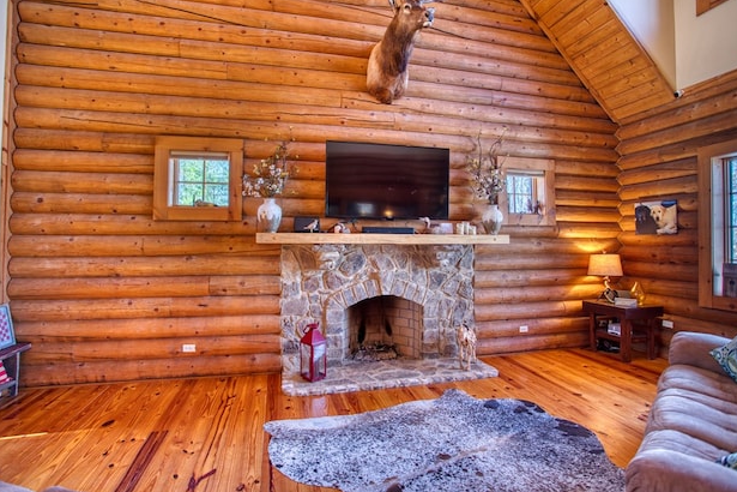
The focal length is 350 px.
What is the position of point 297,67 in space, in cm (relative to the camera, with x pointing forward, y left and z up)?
(377, 76, 191)

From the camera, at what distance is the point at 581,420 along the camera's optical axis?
273 cm

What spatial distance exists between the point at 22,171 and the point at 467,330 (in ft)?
15.1

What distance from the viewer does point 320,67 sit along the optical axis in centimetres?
383

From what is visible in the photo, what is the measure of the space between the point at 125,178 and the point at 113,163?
168 mm

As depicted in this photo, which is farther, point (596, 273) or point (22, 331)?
point (596, 273)

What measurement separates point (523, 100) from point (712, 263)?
2.77 m

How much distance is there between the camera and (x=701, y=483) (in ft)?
3.73

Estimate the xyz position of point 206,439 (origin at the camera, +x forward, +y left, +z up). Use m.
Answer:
(2.43, 1.13, -1.36)

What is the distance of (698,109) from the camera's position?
391 centimetres

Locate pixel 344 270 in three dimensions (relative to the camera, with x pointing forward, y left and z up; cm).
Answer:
(377, 26, -27)

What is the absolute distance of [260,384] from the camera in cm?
338

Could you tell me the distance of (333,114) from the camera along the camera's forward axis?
3845 millimetres

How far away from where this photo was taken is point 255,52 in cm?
367

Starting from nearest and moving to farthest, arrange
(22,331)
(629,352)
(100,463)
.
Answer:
(100,463) < (22,331) < (629,352)

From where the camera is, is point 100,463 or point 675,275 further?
point 675,275

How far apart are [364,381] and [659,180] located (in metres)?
4.32

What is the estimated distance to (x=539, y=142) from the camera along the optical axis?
14.9 ft

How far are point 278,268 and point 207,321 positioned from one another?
877mm

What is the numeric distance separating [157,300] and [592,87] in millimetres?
5826

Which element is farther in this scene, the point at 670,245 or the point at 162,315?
the point at 670,245

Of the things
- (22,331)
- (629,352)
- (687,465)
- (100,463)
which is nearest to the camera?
(687,465)

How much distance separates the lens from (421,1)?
310 cm
